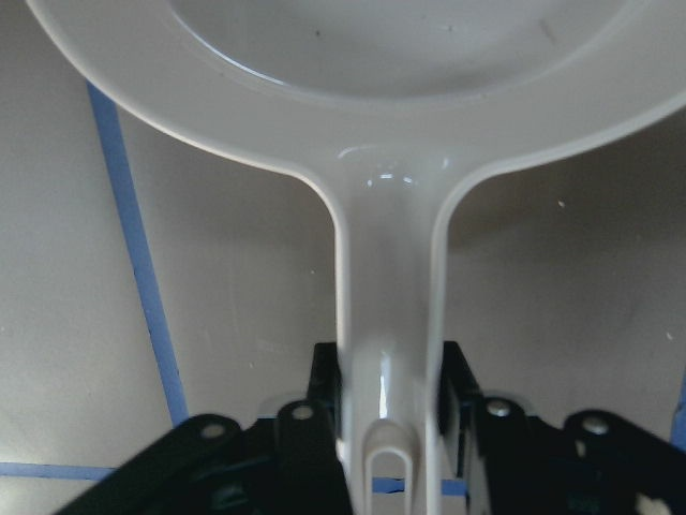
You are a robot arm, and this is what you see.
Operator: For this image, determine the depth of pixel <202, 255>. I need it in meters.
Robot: ~0.218 m
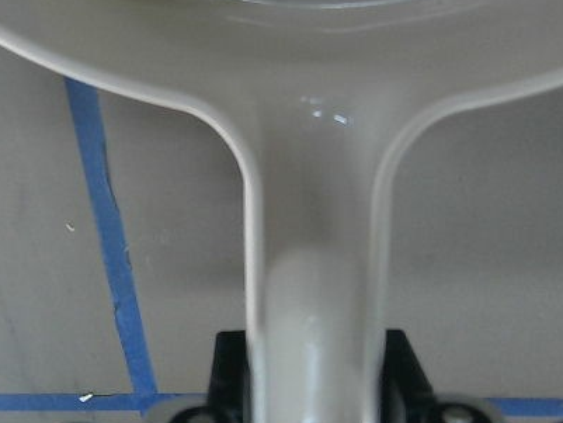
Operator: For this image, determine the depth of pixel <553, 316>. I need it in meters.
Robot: ~0.247 m
